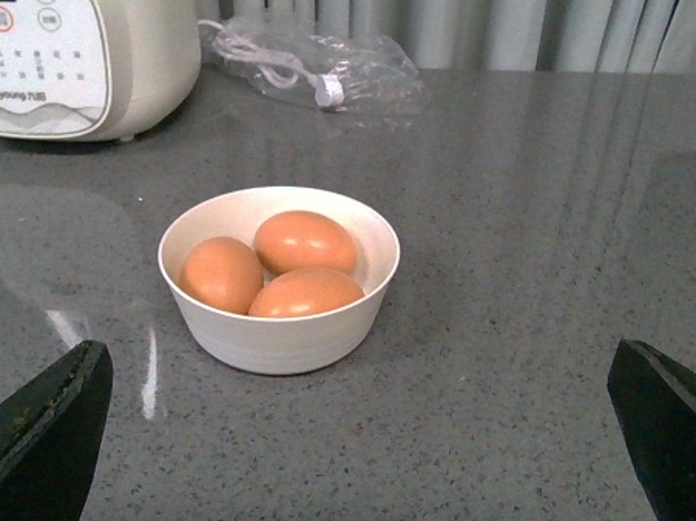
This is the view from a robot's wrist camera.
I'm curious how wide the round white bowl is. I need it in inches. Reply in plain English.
4.3 inches wide.
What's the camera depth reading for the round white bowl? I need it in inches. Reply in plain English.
10.7 inches or so.
